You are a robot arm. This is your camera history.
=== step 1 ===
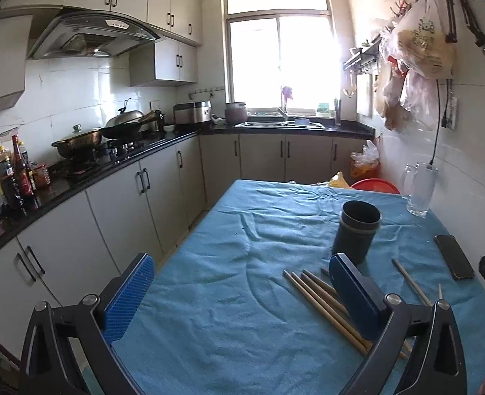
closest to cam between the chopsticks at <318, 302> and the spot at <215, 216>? The chopsticks at <318, 302>
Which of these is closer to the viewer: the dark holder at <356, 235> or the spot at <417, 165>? The dark holder at <356, 235>
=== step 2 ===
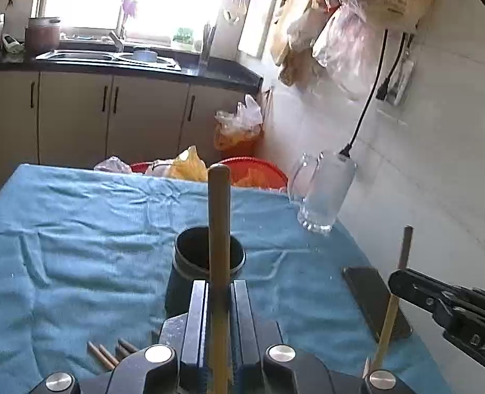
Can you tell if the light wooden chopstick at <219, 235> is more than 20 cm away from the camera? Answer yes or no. No
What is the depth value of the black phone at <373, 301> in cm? 48.7 cm
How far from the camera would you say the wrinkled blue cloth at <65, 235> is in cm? 43.4 cm
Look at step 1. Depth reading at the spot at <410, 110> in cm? 56.3 cm
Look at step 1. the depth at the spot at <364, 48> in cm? 93.1 cm
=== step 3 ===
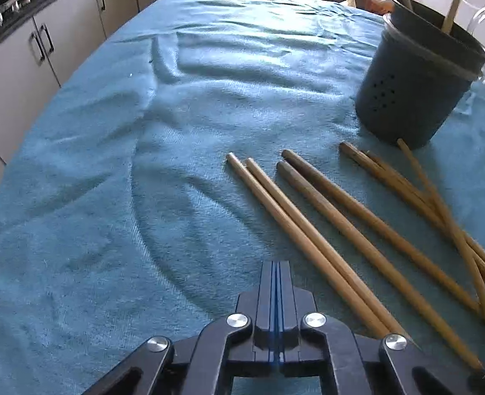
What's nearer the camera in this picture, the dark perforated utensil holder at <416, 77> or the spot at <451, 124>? The dark perforated utensil holder at <416, 77>
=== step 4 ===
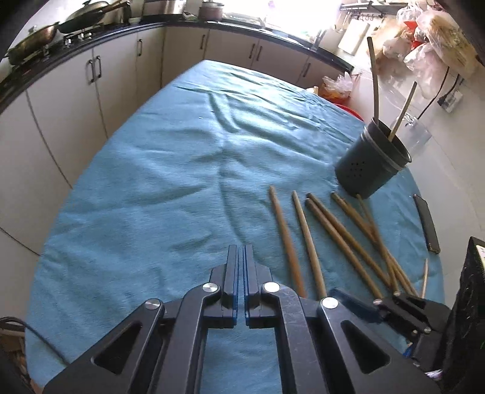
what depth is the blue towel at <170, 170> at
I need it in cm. 17.7 cm
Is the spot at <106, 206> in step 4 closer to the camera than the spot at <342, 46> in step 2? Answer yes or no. Yes
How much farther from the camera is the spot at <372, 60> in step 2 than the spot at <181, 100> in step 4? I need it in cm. 48.4 cm
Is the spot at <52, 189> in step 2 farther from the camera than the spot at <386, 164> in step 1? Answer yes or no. No
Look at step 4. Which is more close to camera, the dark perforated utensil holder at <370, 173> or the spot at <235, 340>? The spot at <235, 340>
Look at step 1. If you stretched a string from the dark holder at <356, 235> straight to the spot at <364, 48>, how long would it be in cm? 137.6 cm
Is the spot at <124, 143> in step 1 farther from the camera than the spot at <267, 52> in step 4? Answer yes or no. Yes
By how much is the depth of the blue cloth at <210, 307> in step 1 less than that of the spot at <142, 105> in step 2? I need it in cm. 115.6 cm
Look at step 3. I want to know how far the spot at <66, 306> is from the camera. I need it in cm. 11.3 cm
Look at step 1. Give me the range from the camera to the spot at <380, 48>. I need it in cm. 64.0 cm
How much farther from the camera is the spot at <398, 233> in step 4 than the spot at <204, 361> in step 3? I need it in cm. 17.1 cm
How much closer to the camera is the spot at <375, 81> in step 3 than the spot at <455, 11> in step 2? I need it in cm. 34.5 cm
